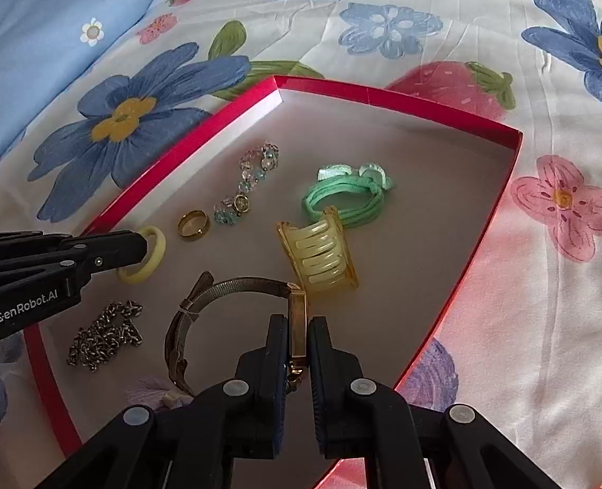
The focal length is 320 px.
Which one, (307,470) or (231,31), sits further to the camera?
(231,31)

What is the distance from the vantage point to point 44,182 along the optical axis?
25.8 centimetres

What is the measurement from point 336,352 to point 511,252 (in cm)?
11.2

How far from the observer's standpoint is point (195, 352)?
0.481 feet

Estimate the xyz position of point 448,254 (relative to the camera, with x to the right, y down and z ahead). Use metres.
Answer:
(0.072, 0.005, 0.145)

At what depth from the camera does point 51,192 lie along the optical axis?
0.246 meters

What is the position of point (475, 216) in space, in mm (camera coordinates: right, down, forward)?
(92, -15, 151)

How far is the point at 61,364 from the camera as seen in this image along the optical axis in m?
0.154

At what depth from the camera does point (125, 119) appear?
28.3 centimetres

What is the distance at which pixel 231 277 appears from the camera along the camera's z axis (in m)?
0.171

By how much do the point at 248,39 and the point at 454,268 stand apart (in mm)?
328

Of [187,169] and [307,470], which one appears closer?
[307,470]

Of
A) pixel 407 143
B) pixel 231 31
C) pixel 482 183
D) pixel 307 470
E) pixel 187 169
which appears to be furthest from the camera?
pixel 231 31

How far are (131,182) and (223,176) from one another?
8.1 centimetres

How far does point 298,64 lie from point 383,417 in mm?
307

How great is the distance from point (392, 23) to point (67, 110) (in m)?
0.430

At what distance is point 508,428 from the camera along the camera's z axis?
0.312 ft

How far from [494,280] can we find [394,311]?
5.2 centimetres

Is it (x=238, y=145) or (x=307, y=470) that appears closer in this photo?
(x=307, y=470)

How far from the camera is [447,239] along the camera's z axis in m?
0.150

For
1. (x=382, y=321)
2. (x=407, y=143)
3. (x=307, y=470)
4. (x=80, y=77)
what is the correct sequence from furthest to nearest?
(x=80, y=77) > (x=407, y=143) > (x=382, y=321) > (x=307, y=470)

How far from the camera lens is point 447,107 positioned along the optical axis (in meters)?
0.175

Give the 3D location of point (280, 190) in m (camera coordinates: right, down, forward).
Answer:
(-0.013, -0.033, 0.199)
